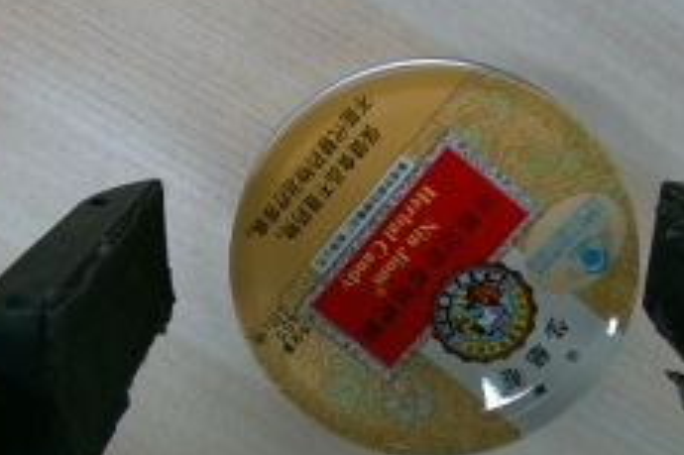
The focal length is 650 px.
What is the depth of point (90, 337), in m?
0.072
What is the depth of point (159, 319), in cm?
9.2
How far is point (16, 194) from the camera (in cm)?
13.4
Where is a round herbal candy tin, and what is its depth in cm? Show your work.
Location: (435, 257)
Edges: (292, 118), (573, 399)
Apparent size = sqrt((573 - 292)**2 + (399 - 118)**2) = 397 px
Physical size ~ 6.9 cm
Distance from the camera = focal length * physical size / apparent size = 650 * 6.9 / 397 = 11.3 cm
